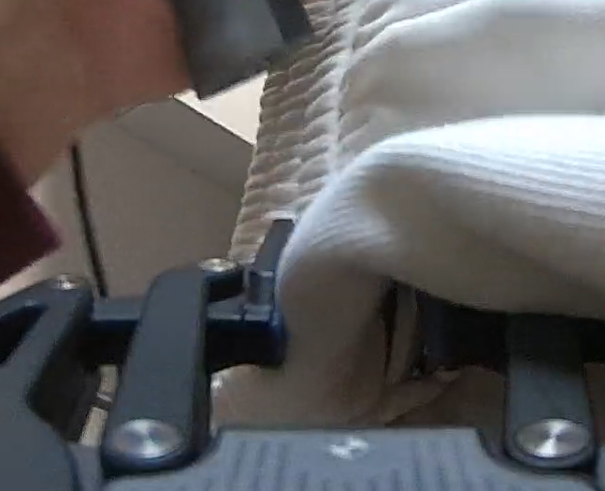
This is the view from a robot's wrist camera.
Q: between the surface at [332, 321] and the surface at [558, 218] which is further from camera
A: Comparing the surface at [332, 321] with the surface at [558, 218], the object at greater depth is the surface at [332, 321].
Q: what depth is the surface at [602, 324] at
(in cm)
A: The surface at [602, 324] sits 8.0 cm from the camera.
Q: How much is the distance from the surface at [602, 324] to the surface at [332, 321], in cm?
A: The direct distance between the surface at [602, 324] and the surface at [332, 321] works out to 3.8 cm.
Q: Can you estimate how far the surface at [532, 332] is from the surface at [558, 218], in cm?
A: Going straight from the surface at [558, 218] to the surface at [532, 332] covers 1.6 cm.
